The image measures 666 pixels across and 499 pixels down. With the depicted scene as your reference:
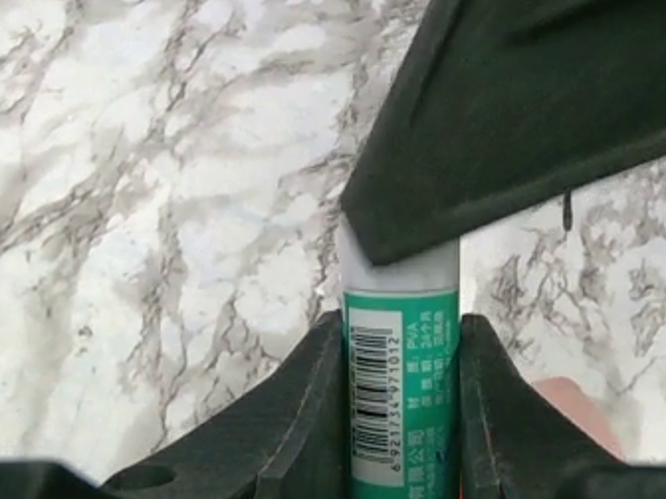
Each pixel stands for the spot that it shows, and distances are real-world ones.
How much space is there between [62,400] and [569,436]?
15.52 inches

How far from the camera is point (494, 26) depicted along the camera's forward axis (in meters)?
0.103

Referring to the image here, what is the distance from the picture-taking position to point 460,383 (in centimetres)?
12.2

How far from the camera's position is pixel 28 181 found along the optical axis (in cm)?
52.1

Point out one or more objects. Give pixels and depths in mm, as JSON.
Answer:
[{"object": "green-labelled glue stick", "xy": [401, 434], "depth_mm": 121}]

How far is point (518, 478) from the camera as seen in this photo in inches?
2.80

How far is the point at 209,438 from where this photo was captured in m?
0.089

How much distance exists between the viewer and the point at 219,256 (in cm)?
49.2

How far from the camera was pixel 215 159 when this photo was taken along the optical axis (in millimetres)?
537

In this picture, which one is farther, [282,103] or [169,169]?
[282,103]

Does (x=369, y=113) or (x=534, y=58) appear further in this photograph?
(x=369, y=113)

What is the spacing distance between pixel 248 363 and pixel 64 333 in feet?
0.341

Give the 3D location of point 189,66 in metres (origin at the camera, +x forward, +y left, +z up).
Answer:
(0.589, 0.104, 0.135)

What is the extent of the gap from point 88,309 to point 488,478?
1.388ft

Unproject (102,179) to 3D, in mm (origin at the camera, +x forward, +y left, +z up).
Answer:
(524, 147, 46)

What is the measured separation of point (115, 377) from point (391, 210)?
0.365 m

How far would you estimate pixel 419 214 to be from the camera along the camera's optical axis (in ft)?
0.359

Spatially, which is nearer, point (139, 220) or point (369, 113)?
point (139, 220)
